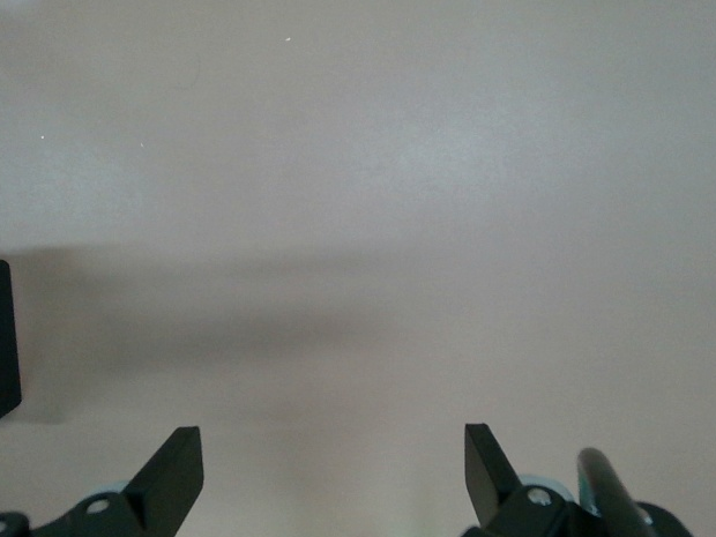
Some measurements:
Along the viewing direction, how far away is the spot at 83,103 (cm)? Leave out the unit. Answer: 60.6
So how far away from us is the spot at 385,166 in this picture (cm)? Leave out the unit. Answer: 59.5
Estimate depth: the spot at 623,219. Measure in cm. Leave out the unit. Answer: 58.7
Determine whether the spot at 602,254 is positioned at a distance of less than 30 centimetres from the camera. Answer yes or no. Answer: No
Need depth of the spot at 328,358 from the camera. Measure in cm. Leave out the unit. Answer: 63.7
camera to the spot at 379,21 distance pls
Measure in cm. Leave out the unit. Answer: 56.9
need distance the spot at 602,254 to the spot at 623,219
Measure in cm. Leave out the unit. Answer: 5.2
